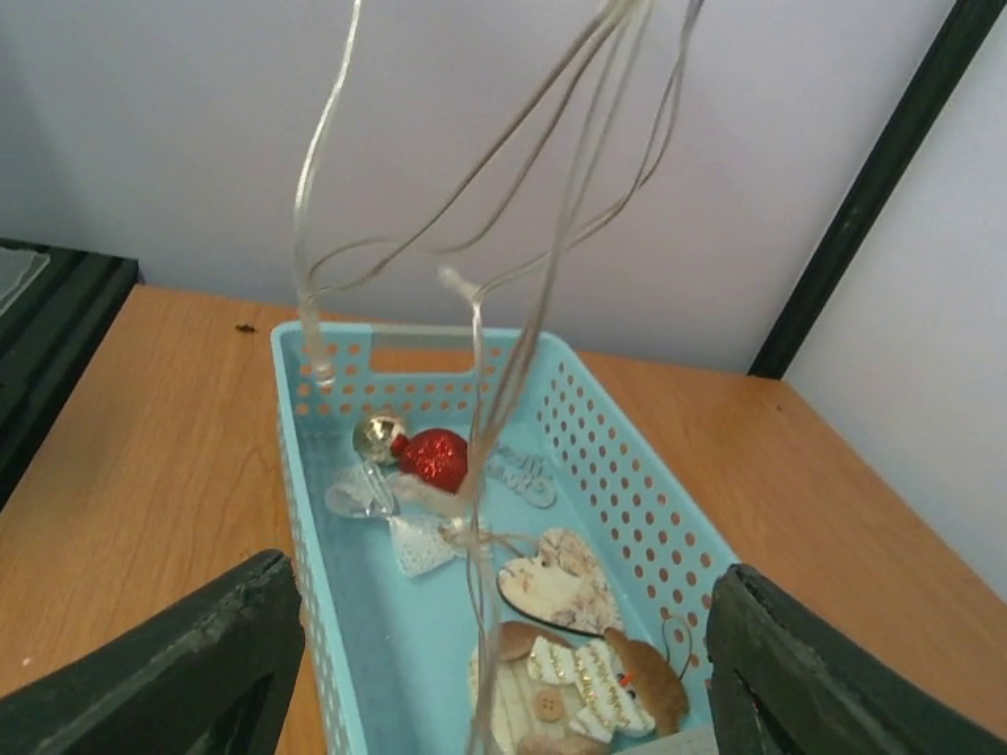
Edge to edge, how wide is the red bauble? In millimeters, please.
Side to side, the width of the red bauble is about 34 mm.
